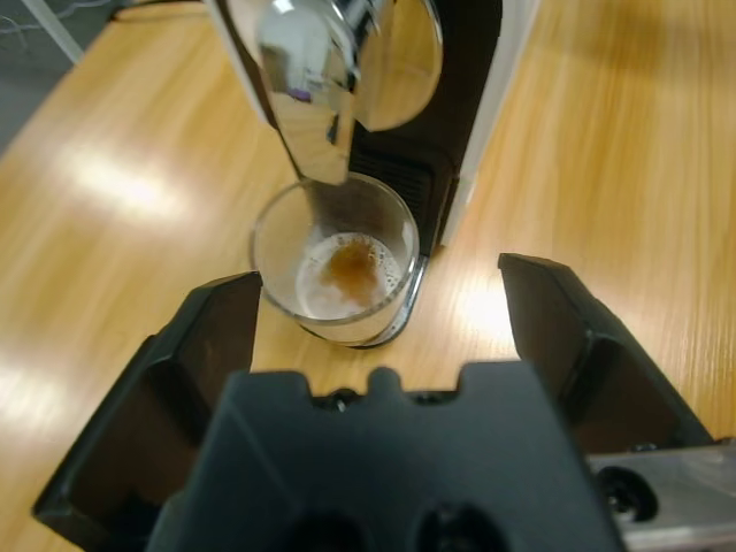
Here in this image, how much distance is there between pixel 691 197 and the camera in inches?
10.33

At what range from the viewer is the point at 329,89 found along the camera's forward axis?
9.1 centimetres

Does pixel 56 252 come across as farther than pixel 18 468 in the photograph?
Yes

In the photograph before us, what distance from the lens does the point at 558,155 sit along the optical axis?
0.279 metres

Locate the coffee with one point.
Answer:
(344,266)

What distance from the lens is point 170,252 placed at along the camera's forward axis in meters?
0.265

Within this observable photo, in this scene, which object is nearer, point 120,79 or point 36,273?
point 36,273

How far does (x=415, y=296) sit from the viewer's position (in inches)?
8.86

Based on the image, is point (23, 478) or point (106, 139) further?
point (106, 139)

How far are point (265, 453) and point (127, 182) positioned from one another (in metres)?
0.332

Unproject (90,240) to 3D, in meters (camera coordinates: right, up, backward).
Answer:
(-0.229, 0.046, -0.271)

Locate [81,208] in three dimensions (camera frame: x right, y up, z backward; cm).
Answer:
(-24.6, 7.5, -28.1)

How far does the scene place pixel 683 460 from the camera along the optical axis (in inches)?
1.90

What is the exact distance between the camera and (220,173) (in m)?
0.286

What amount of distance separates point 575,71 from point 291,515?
398 millimetres

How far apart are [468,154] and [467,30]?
0.154ft

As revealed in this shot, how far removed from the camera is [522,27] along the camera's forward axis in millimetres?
89

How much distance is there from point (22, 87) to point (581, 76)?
2080mm
